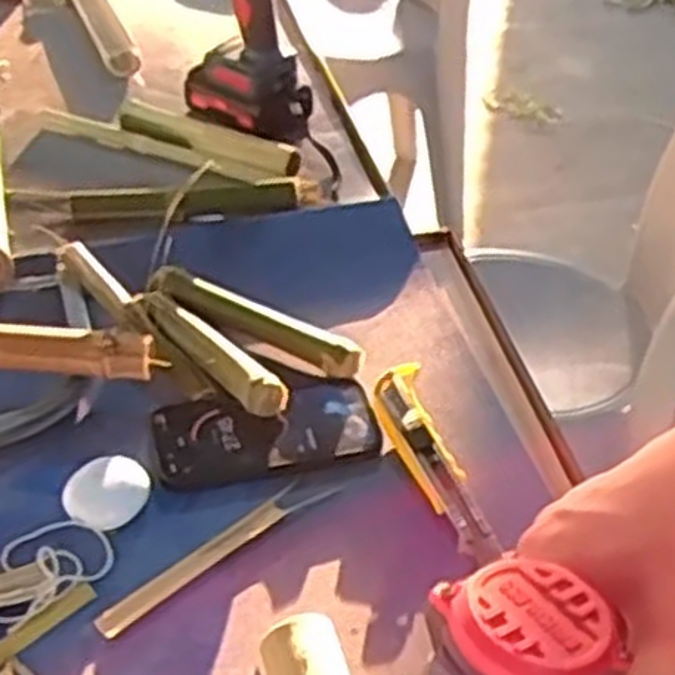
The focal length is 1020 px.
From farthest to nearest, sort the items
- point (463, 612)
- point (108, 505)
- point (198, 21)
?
point (198, 21) → point (108, 505) → point (463, 612)

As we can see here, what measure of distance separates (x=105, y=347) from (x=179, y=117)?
1.367ft

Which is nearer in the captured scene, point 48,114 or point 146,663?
point 146,663

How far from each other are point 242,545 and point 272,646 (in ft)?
0.304

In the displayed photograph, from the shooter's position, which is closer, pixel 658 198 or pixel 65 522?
pixel 65 522

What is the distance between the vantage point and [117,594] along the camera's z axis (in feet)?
1.943

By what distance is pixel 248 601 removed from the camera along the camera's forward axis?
58.5 cm

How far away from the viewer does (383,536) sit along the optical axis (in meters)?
0.627

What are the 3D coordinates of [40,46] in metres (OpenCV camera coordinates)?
(-0.340, -0.326, 1.229)

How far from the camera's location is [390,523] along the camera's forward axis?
0.635 metres

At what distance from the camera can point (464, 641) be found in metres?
0.310

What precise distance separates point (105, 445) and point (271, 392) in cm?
11.7

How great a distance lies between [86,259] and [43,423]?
153 mm

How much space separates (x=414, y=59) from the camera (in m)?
2.526

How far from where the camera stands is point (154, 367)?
0.706m

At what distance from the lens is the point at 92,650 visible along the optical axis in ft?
1.824

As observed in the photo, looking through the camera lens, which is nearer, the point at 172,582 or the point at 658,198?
the point at 172,582

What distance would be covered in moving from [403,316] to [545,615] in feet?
1.632

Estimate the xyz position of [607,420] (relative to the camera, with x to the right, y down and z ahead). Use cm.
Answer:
(35.5, 11.1, 133.6)

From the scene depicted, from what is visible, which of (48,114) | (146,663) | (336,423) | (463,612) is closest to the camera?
(463,612)

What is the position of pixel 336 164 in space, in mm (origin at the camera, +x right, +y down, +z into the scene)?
(-2, -163, 1022)

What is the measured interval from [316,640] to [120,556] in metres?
0.151

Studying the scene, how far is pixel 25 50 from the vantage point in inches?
48.39
